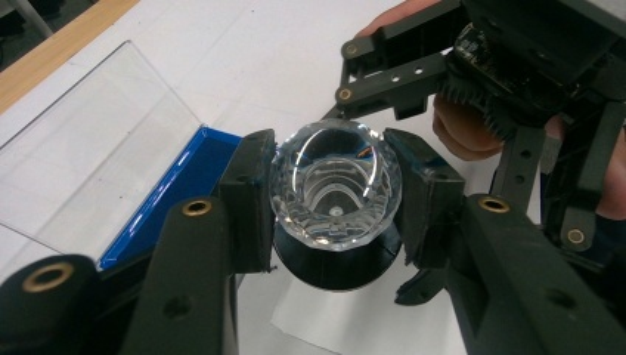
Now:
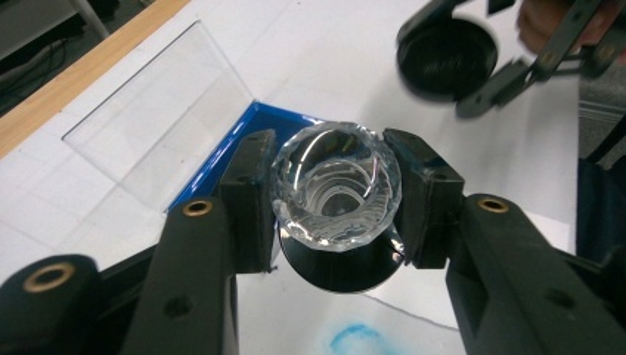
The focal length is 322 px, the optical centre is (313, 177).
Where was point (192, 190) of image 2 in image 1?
[130, 235]
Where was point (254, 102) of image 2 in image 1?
[202, 128]
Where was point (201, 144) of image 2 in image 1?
[143, 176]
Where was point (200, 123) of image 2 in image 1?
[141, 151]
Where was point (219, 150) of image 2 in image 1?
[161, 185]
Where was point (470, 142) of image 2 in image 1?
hidden
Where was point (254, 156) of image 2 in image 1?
on the gripper
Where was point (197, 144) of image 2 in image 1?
[138, 176]
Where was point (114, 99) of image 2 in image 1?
[19, 141]
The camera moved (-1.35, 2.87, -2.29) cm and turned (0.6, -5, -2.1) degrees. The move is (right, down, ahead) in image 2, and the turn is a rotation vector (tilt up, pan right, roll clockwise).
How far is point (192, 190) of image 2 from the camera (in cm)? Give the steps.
Same point in image 1: (130, 235)
Lens distortion: small
Corrected for the turn = (130, 235) rotated by (-0.6, 5, 2.1) degrees = (163, 230)
Shift in y = 230 − 190 = 40 px
Pixels from centre = 230 − 177 = 53 px
Depth = (focal length × move down − pixels from centre × move ahead) / shift = (322 × 2.87 − 53 × (-2.29)) / 40 = (924.14 − (-121.37)) / 40 = 1045.51 / 40 = 26.1 cm
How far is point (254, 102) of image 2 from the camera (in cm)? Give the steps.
Same point in image 1: (202, 128)
Lens distortion: small
Corrected for the turn = (202, 128) rotated by (-0.6, 5, 2.1) degrees = (234, 129)
Shift in y = 129 − 102 = 27 px
Pixels from centre = 129 − 177 = -48 px
Depth = (focal length × move down − pixels from centre × move ahead) / shift = (322 × 2.87 − (-48) × (-2.29)) / 27 = (924.14 − 109.92) / 27 = 814.22 / 27 = 30.2 cm
